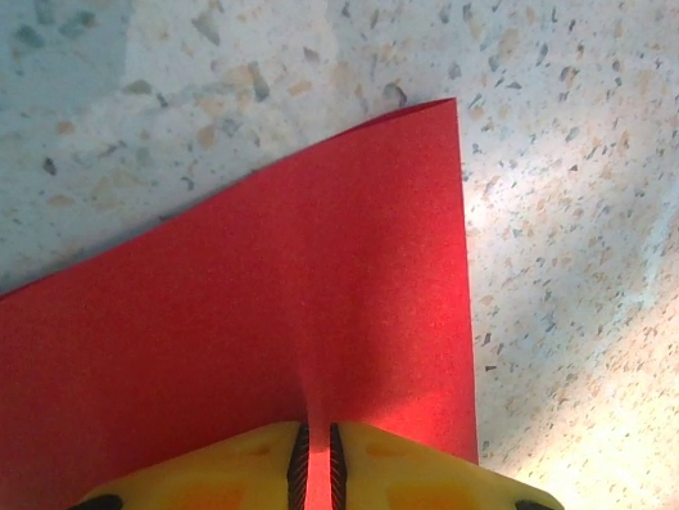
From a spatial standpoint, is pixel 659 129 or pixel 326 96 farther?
pixel 659 129

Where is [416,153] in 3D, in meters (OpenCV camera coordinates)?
(0.012, -0.015, 0.077)

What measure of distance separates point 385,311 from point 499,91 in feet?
0.14

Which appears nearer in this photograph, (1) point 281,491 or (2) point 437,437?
(1) point 281,491

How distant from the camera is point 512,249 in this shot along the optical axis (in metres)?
0.10

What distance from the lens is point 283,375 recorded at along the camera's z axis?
8.0cm

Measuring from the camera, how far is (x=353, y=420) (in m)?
0.10

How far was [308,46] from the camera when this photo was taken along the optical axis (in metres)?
0.06

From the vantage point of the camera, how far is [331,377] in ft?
0.28

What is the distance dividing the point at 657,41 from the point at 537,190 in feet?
0.13

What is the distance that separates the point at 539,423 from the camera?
148 mm

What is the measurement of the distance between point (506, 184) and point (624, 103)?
35mm

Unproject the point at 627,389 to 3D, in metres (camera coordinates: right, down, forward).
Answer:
(0.099, 0.046, 0.176)

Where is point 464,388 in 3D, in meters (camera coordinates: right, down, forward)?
(0.027, 0.029, 0.110)

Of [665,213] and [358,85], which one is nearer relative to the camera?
[358,85]

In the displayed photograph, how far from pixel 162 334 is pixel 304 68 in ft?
0.13

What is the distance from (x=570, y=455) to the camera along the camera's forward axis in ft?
0.57

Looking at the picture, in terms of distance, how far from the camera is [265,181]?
0.215ft

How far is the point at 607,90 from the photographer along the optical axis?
0.332 feet

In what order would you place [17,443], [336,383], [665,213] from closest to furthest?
[17,443] → [336,383] → [665,213]

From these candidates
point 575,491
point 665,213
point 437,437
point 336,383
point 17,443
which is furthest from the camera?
point 575,491

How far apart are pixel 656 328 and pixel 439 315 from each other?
0.367 ft
